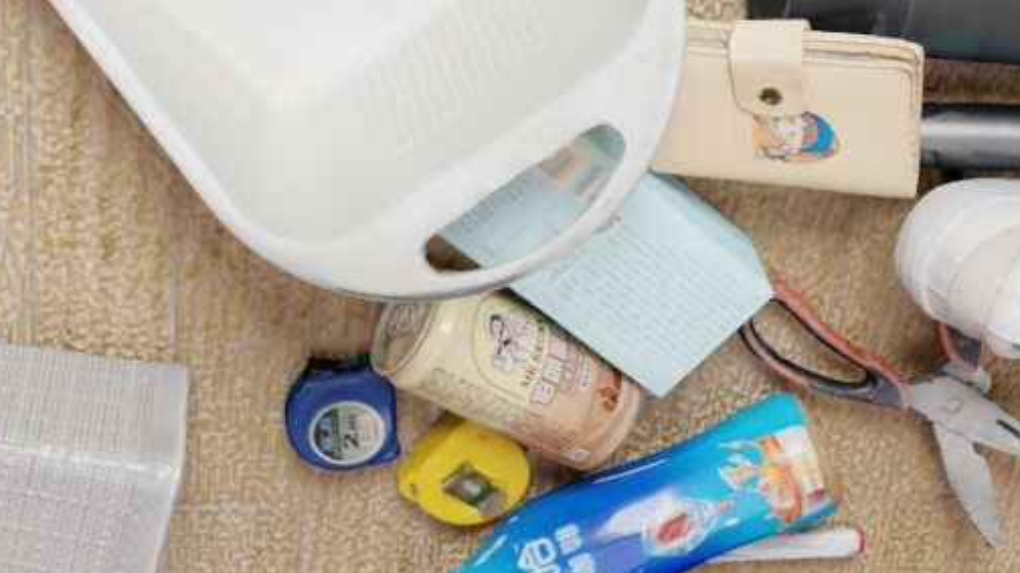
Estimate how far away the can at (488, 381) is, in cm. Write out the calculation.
Edge pixels: (381, 310), (634, 423)
Actual size ≈ 12.6 cm
Size in pixels = √((634 − 381)² + (423 − 310)²) = 277 px
Focal length ≈ 1860 px
Distance from the camera = focal length × actual size ÷ size in pixels = 1860 × 12.6 ÷ 277 = 84.6 cm
